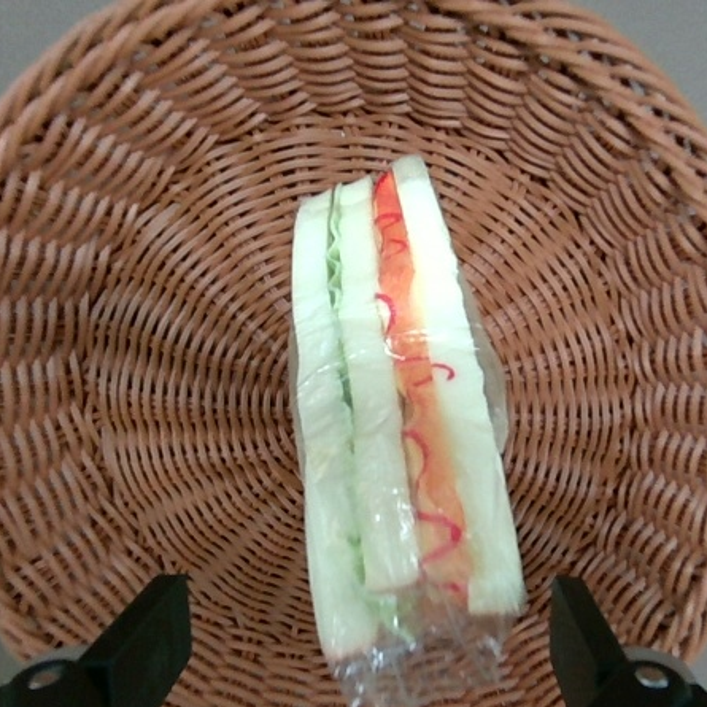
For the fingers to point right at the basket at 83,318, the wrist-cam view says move up.
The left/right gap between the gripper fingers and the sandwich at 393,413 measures 6 mm to the right.
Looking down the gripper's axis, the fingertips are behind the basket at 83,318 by 88 mm.
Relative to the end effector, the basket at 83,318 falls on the left.
